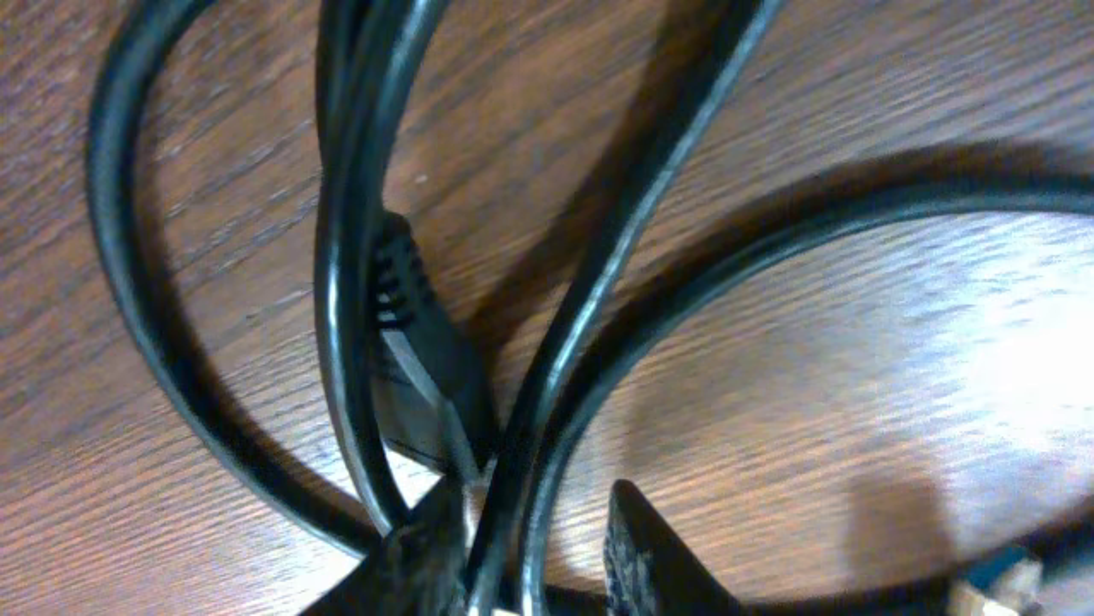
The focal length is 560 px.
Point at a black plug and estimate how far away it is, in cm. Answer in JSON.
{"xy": [431, 385], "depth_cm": 7.8}
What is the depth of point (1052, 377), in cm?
8.9
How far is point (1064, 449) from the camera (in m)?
0.10
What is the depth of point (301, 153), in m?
0.08
